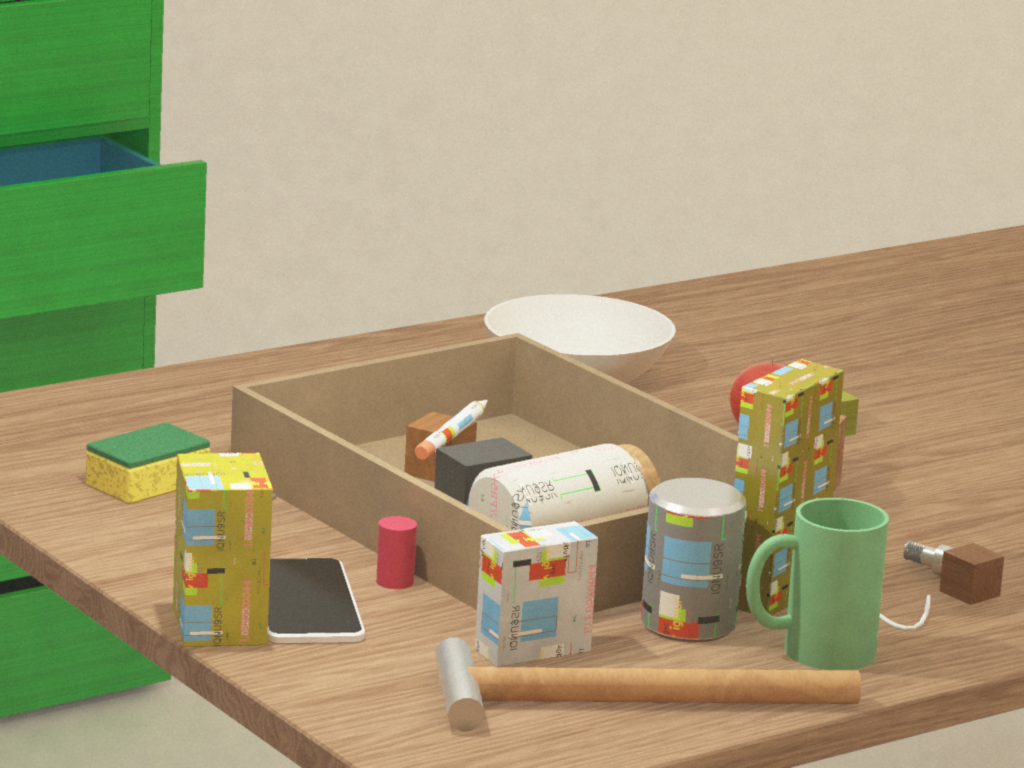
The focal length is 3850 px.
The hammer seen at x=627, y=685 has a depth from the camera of 2.82 meters.
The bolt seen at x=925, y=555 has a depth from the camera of 3.11 meters.
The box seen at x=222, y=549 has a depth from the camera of 2.87 meters.
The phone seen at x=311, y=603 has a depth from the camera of 2.96 meters.
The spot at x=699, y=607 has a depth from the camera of 2.94 meters.
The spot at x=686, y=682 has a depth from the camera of 2.83 meters.
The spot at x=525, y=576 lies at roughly 2.87 meters from the camera.
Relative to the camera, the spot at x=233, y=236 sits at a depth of 6.12 meters.
